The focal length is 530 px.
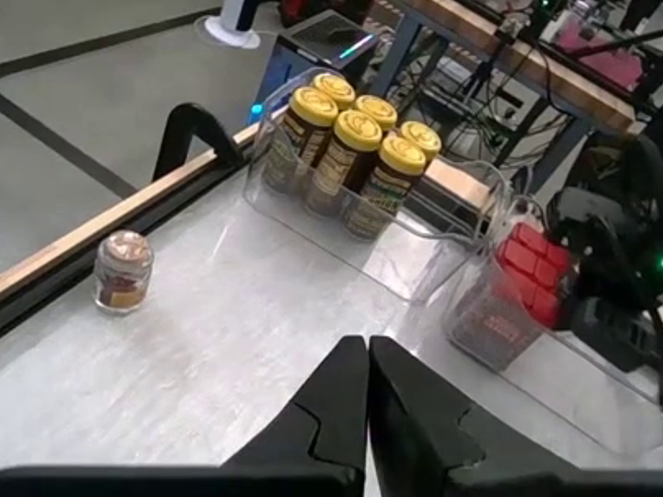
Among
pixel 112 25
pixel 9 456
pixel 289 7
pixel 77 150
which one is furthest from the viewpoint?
pixel 289 7

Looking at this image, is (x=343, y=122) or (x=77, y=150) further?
(x=77, y=150)

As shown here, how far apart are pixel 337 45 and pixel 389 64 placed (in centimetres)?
22.7

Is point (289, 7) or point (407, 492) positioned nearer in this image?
point (407, 492)

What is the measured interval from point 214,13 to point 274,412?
9.944 ft

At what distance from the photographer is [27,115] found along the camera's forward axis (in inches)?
71.72

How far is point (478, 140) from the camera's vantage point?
271.1 centimetres

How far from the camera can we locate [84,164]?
5.778 feet

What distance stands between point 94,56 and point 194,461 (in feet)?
7.553

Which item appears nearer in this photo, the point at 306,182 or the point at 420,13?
the point at 306,182

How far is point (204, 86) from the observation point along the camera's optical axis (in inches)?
94.80

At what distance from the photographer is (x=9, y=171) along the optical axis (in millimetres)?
1612

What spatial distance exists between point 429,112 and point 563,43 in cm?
95.4

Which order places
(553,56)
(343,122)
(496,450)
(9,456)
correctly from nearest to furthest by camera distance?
(496,450), (9,456), (343,122), (553,56)

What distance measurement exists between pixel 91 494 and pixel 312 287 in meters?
0.483

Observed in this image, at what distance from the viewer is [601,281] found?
1.377 feet

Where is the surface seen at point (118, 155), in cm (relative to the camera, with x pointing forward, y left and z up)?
(186.0, 74.7, 32.7)

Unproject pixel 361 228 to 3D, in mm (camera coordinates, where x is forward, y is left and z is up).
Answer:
(582, -33, 21)

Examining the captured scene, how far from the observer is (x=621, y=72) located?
5.327 ft

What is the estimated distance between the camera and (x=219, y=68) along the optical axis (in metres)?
2.584

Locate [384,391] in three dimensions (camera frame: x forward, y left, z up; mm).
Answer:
(82, -8, -22)

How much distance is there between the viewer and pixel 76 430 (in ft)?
1.113

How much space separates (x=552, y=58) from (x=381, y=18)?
179.0 cm
